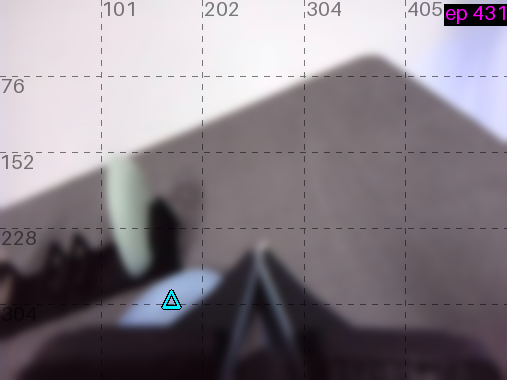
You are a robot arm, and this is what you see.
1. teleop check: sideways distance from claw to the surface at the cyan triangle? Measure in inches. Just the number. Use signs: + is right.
-5.2
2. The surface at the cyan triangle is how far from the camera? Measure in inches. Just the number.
21.1
